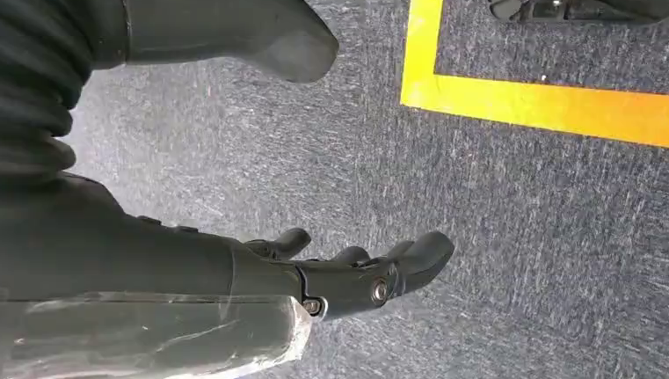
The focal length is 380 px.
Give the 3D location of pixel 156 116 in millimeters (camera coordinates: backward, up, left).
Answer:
(-1345, 255, 623)

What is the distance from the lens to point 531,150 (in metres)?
0.541

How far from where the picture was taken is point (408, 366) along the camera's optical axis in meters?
0.815

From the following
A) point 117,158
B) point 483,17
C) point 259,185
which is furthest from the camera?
point 117,158

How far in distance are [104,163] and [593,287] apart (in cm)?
198.5

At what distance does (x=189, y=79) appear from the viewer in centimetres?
113.9

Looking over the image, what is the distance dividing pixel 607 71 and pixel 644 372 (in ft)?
1.367

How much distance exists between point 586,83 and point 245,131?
0.771 m

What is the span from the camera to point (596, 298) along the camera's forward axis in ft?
1.736

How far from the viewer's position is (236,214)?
1.121 meters

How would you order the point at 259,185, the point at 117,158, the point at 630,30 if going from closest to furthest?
the point at 630,30, the point at 259,185, the point at 117,158

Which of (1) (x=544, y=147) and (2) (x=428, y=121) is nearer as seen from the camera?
(1) (x=544, y=147)

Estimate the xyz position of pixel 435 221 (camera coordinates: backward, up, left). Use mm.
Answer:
(-681, -57, -182)

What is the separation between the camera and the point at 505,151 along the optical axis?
0.566m

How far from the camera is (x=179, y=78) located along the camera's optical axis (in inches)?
46.19

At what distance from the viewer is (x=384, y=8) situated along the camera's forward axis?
653 millimetres

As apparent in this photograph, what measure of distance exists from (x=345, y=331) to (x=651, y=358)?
0.602 metres

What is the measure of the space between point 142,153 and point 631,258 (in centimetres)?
154.2

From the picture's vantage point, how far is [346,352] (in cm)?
94.2

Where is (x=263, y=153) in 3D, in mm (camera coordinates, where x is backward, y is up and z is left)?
(-979, 92, 181)

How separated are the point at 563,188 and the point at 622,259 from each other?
119 mm

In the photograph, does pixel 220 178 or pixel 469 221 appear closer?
pixel 469 221

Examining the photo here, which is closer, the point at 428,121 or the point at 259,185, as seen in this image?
the point at 428,121
